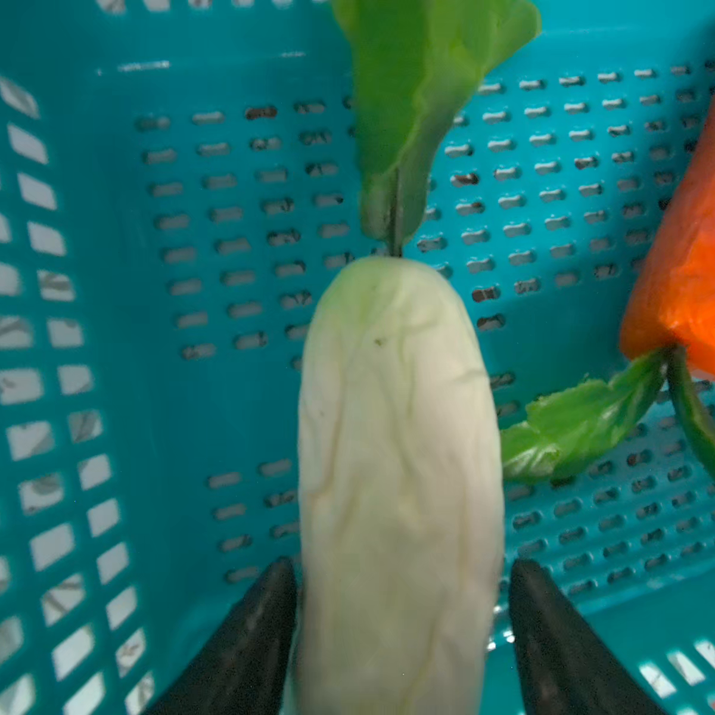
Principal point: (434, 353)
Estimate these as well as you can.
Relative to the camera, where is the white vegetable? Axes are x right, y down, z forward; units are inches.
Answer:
0.0, 0.6, 3.1
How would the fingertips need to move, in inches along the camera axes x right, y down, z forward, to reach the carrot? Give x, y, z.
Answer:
3.5, -2.8, 0.7
